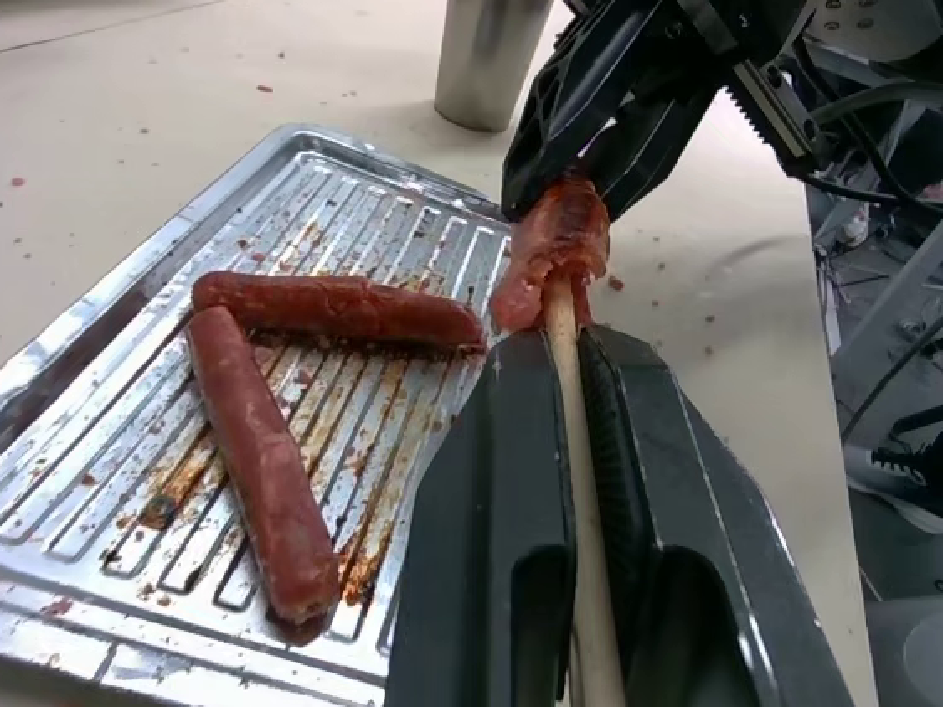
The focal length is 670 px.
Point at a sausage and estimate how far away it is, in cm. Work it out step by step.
Pixel: (258, 448)
Edges: (230, 473), (298, 450)
Apparent size = sqrt((298 - 230)**2 + (473 - 450)**2) = 72 px
True size ~ 1.7 cm
Distance from the camera = focal length * true size / apparent size = 670 * 1.7 / 72 = 15.8 cm
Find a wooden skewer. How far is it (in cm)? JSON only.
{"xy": [602, 655], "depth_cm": 6.5}
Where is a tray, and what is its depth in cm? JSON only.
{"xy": [121, 572], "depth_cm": 14.5}
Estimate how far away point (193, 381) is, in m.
0.19
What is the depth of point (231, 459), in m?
0.17
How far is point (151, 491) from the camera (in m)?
0.16
